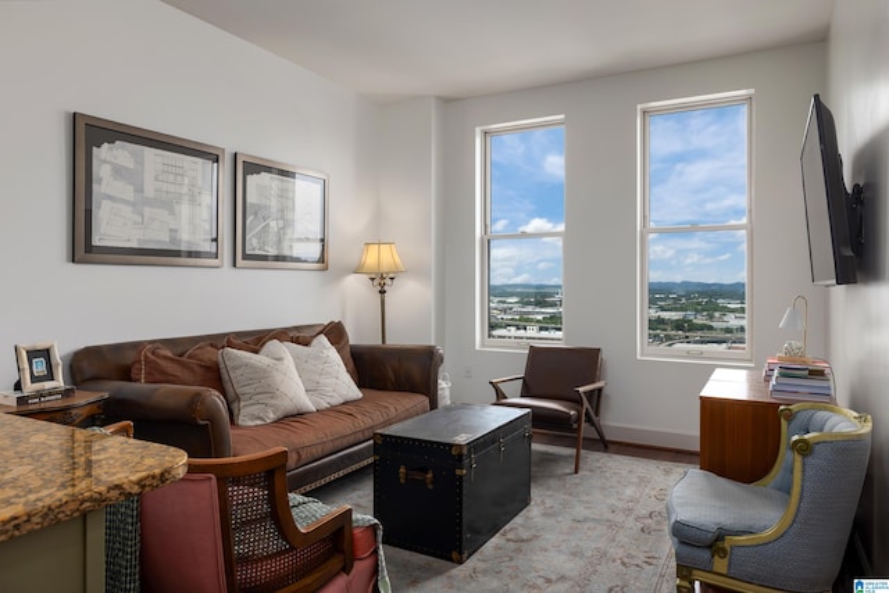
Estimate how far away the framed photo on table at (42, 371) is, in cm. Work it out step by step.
Opposite edges: (36, 344), (42, 389)
Actual span ~ 19.4 cm
Span in the image = sqrt((42 - 36)**2 + (389 - 344)**2) = 45 px
Focal length ~ 590 px
Distance from the camera = focal length * actual span / span in the image = 590 * 19.4 / 45 = 254.4 cm
